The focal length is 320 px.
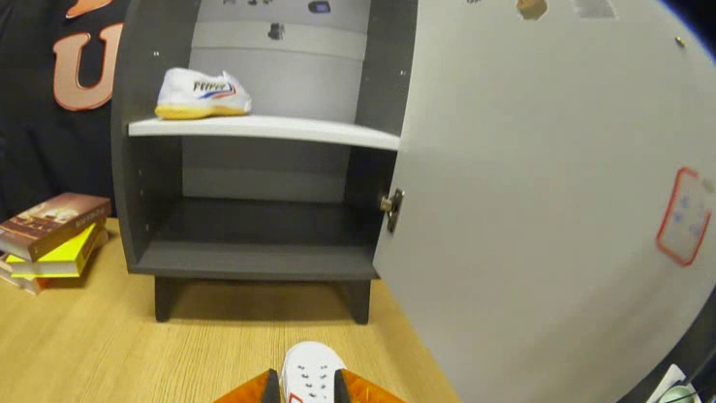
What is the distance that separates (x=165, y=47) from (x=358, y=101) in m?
0.385

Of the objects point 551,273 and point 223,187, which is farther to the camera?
point 223,187

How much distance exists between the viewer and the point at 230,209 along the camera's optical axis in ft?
1.811

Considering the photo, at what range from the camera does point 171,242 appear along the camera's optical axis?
0.390 metres

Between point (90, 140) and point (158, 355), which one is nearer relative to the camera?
point (158, 355)

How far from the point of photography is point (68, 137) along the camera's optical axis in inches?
22.11

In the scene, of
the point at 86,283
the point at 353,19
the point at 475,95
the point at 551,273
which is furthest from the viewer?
the point at 353,19

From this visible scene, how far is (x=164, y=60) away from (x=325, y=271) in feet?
1.373

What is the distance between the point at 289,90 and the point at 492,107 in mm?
433

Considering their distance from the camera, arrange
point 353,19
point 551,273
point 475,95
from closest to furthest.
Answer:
point 551,273, point 475,95, point 353,19

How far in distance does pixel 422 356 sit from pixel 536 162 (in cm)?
36.6

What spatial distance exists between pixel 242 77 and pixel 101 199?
41.6 cm

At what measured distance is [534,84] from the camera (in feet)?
0.678

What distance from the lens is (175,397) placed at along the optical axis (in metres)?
0.246

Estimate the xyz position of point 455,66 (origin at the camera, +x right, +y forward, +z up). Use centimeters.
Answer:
(10.6, 29.4, 16.4)

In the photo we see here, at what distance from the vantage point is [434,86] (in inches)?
13.15

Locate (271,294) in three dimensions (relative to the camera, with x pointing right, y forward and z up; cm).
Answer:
(-14.2, 49.2, -17.5)

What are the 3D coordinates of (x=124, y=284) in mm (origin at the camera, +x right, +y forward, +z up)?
(-392, 413, -150)

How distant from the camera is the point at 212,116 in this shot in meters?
0.374

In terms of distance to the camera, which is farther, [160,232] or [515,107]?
[160,232]

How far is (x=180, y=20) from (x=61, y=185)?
2.072 ft

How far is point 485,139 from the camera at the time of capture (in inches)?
10.49

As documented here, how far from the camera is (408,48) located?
41.2 centimetres
